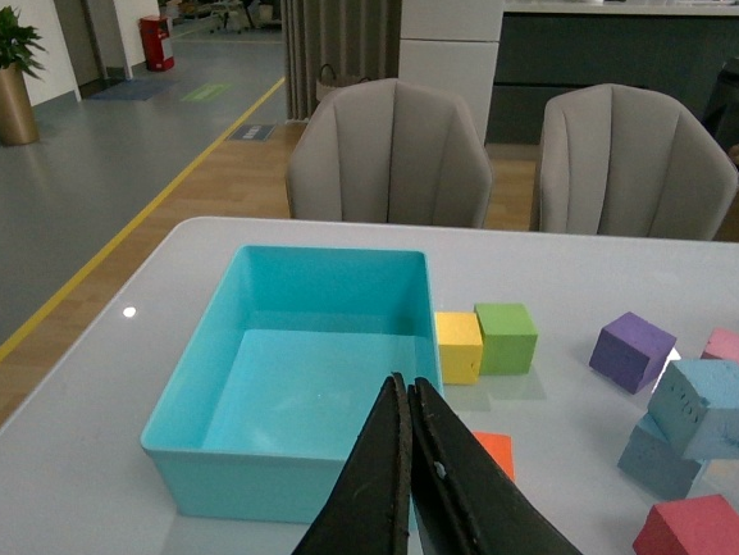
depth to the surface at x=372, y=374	23.6 in.
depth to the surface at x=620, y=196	41.1 in.
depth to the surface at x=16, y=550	16.3 in.
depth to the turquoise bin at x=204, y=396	20.1 in.
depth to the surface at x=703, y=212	40.4 in.
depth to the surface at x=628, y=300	29.6 in.
